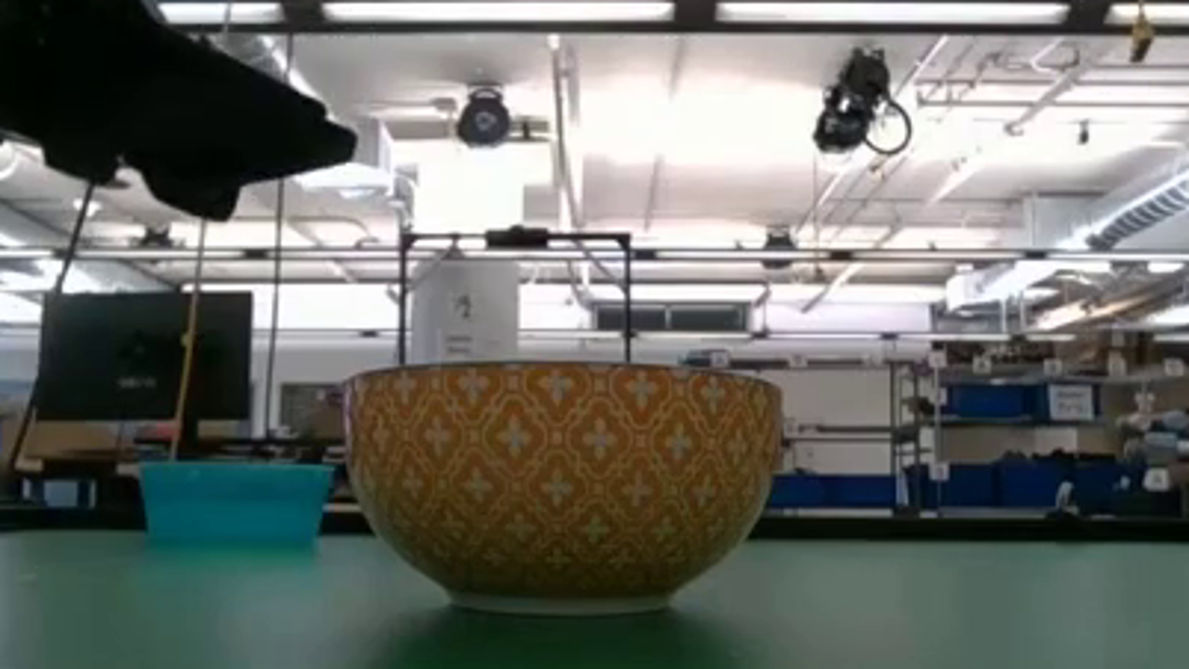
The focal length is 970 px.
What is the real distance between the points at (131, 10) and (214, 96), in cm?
3.5
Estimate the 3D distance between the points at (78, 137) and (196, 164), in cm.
6.0
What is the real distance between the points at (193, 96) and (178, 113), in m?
0.007
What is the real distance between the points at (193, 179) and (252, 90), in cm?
6.3
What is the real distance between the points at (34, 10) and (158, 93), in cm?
3.9
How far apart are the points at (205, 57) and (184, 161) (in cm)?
6.2
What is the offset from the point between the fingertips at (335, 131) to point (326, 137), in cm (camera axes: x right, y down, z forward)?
-0.7, -0.2, 1.5
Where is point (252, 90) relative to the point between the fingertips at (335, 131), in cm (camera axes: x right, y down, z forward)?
-2.1, -0.7, -2.2
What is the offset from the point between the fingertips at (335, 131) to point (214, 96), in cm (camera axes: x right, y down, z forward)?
-3.2, -0.5, -2.4
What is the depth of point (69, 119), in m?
0.292
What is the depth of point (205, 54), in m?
0.305
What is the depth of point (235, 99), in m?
0.307
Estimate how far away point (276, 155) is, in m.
0.349
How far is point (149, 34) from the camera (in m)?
0.302
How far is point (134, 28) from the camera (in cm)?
30.1
